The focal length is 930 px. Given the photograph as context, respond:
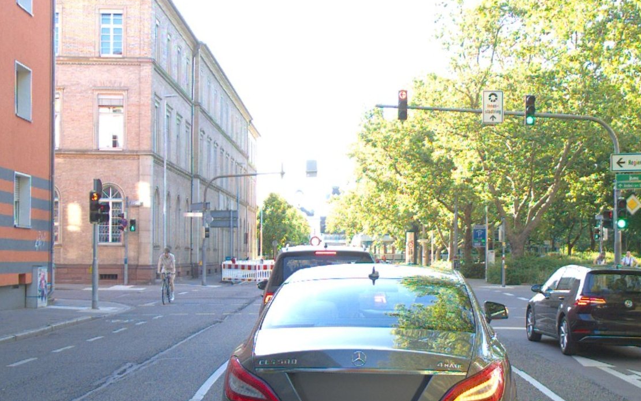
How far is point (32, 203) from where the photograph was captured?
25.9 metres

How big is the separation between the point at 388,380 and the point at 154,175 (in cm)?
4068

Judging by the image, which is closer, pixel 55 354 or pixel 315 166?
pixel 55 354

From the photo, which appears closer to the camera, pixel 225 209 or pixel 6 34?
pixel 6 34

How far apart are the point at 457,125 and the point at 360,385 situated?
4627cm

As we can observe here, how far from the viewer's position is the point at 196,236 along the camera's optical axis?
56.9 meters

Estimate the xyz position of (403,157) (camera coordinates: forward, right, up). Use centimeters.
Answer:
(7146, 638, 312)

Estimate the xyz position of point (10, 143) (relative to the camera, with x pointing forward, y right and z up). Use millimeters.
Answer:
(24210, -7882, 1356)

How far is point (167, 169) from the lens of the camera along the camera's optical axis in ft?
160

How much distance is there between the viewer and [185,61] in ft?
179

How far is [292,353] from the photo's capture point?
5.15 m

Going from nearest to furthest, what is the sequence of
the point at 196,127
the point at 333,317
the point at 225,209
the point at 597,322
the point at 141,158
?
the point at 333,317
the point at 597,322
the point at 141,158
the point at 196,127
the point at 225,209

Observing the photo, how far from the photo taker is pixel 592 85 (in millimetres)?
44767

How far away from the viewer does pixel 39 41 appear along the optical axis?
26.6 meters

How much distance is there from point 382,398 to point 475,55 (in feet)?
152

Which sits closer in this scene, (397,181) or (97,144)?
(97,144)

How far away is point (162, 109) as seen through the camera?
1870 inches

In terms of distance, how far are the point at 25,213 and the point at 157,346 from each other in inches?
441

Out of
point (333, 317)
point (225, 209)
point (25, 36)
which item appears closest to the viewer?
point (333, 317)

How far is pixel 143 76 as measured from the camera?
4485 centimetres

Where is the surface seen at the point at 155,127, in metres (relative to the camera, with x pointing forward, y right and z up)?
(45.83, -7.96, 3.35)

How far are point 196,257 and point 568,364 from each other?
147 feet

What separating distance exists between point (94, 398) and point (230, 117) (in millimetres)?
64242
